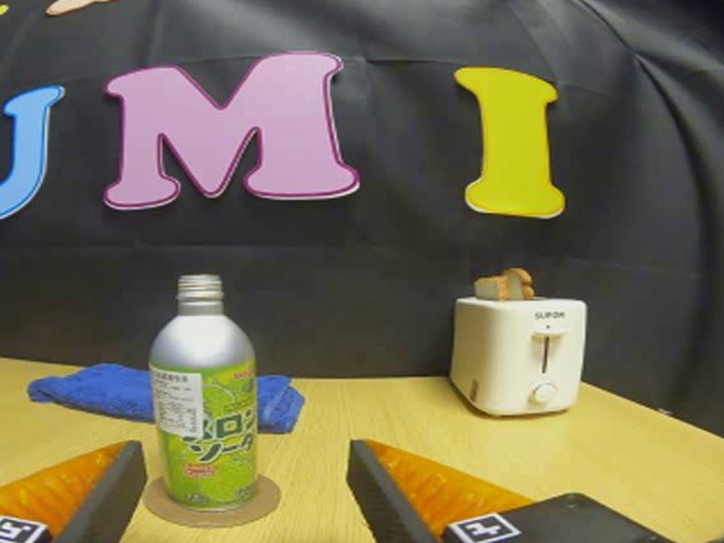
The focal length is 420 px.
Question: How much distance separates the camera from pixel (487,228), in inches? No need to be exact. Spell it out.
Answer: twenty-five inches

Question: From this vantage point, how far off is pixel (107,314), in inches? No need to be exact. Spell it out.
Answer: twenty-one inches

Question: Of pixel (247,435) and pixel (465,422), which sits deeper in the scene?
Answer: pixel (465,422)

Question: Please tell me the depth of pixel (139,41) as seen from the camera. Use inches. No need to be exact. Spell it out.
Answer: nineteen inches

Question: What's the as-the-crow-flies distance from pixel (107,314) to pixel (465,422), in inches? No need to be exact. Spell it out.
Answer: twenty-two inches

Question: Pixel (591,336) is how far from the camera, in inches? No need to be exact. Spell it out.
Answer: twenty-seven inches

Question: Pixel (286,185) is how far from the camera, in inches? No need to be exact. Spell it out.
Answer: twenty-two inches

